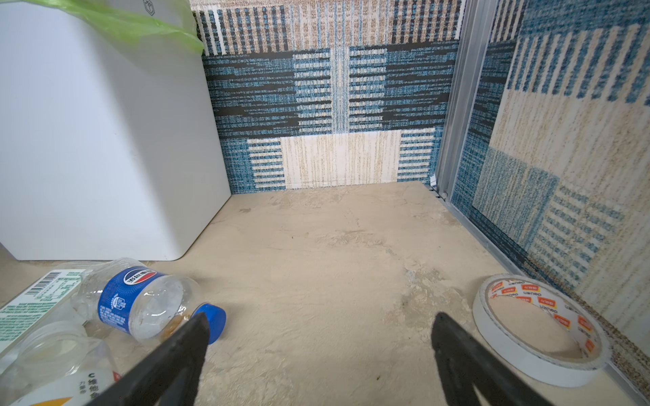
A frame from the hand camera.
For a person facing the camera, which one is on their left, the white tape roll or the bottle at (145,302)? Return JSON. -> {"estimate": "the white tape roll"}
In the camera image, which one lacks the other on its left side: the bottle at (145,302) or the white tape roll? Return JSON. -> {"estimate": "the bottle"}
